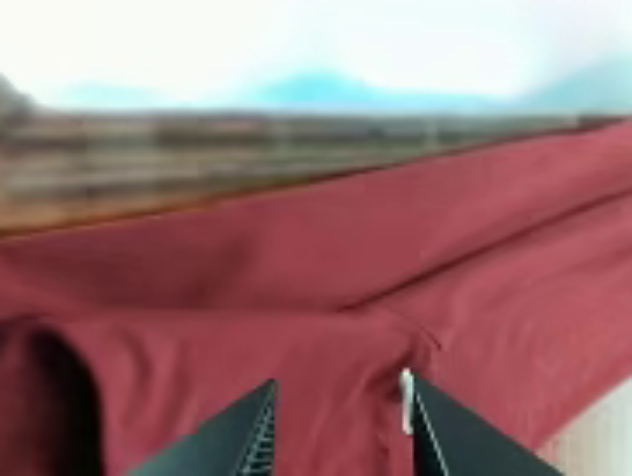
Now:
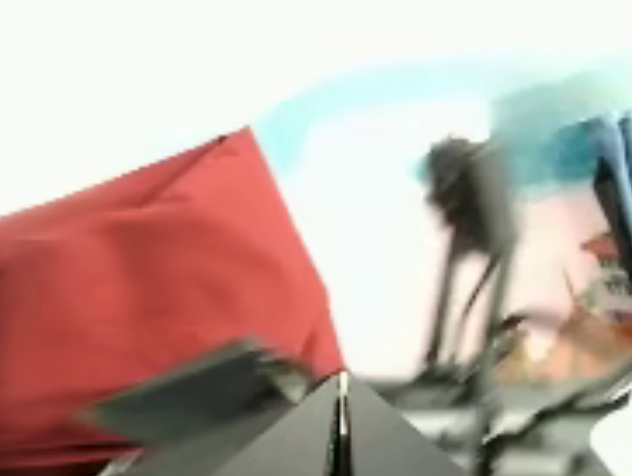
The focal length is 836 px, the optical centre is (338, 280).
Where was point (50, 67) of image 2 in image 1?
[387, 8]
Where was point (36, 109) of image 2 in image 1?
[363, 61]
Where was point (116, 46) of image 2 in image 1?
out of view
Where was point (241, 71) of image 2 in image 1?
[550, 57]
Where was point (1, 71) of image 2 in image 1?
[341, 0]
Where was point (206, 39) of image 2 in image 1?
[532, 9]
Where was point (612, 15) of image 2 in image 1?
out of view
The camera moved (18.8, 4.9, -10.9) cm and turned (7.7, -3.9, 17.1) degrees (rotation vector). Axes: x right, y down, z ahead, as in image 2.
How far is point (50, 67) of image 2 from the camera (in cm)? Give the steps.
Match in image 1: (387, 8)
Lens distortion: small
Without the rotation = (387, 8) rotated by (-7.7, 3.9, -17.1) degrees = (377, 115)
Disparity in x = 377 - 50 = 327 px
Pixels from centre = 377 - 338 = 39 px
Depth = (focal length * move right - pixels from centre * move ahead) / disparity = (836 * 18.8 - 39 * (-10.9)) / 327 = (15716.8 - (-425.1)) / 327 = 16141.9 / 327 = 49.4 cm
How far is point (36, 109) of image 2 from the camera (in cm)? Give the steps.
Match in image 1: (363, 61)
Lens distortion: small
Without the rotation = (363, 61) rotated by (-7.7, 3.9, -17.1) degrees = (370, 170)
Disparity in x = 370 - 36 = 334 px
Pixels from centre = 370 - 338 = 32 px
Depth = (focal length * move right - pixels from centre * move ahead) / disparity = (836 * 18.8 - 32 * (-10.9)) / 334 = (15716.8 - (-348.8)) / 334 = 16065.6 / 334 = 48.1 cm
